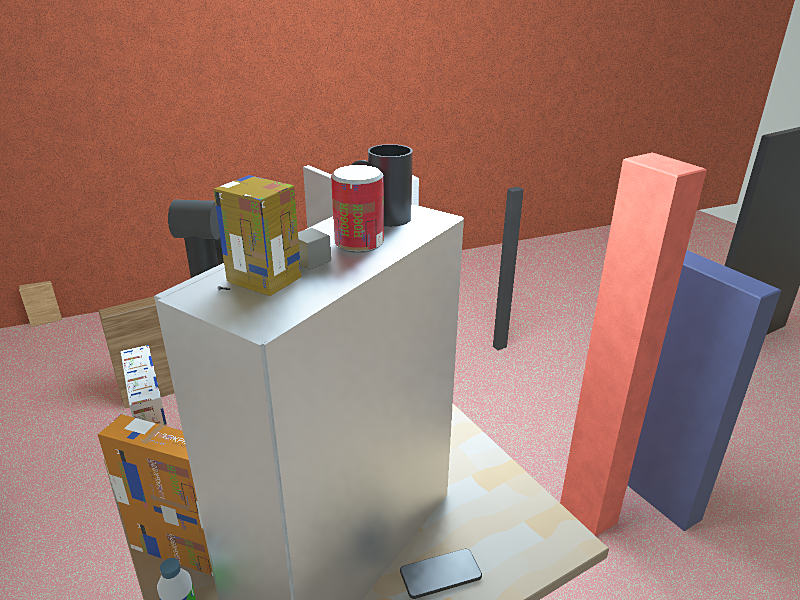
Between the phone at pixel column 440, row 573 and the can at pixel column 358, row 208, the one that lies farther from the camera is the phone.
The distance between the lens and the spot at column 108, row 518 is 2.381 m.
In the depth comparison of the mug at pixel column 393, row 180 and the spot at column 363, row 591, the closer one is the mug at pixel column 393, row 180.
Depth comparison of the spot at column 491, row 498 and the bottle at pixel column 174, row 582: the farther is the spot at column 491, row 498.
